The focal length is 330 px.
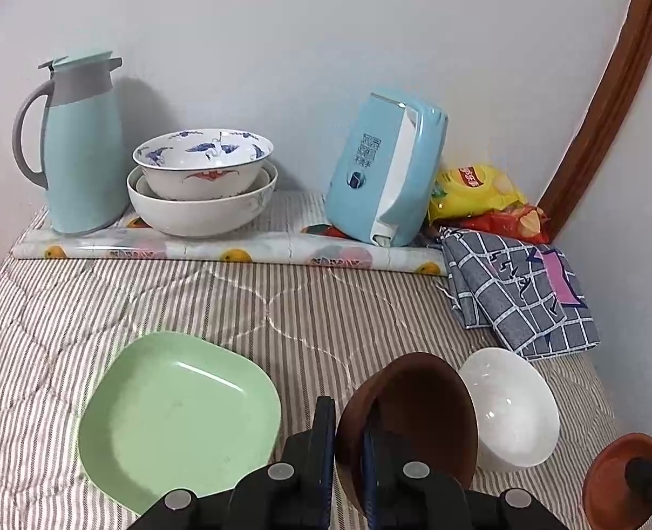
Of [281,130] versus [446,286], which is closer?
[446,286]

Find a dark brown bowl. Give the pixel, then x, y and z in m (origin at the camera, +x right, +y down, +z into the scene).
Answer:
(415, 411), at (0.036, 0.058, 0.119)

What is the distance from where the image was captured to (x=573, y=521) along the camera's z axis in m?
0.198

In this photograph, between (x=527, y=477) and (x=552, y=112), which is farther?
(x=552, y=112)

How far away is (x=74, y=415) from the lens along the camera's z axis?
20.6 centimetres

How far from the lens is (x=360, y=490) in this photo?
3.39 inches

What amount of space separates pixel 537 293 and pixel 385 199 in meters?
0.263

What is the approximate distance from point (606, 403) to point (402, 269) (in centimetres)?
38.9

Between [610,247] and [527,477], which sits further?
[610,247]

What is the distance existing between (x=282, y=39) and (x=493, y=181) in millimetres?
394

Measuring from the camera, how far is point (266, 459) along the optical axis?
0.192 meters

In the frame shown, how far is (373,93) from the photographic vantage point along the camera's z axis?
39.2cm

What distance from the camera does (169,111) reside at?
0.425 metres

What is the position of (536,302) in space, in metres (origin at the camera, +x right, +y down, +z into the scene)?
(0.303, 0.043, 0.408)

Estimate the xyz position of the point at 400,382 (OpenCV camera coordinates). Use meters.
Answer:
(0.028, 0.044, 0.118)

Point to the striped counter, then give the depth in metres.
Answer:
(297, 303), 0.357 metres

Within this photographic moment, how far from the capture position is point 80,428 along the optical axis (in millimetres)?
167

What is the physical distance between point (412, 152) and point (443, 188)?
0.189m

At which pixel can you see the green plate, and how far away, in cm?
[178, 417], 22.0 cm

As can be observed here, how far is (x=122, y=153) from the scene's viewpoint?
14.99 inches
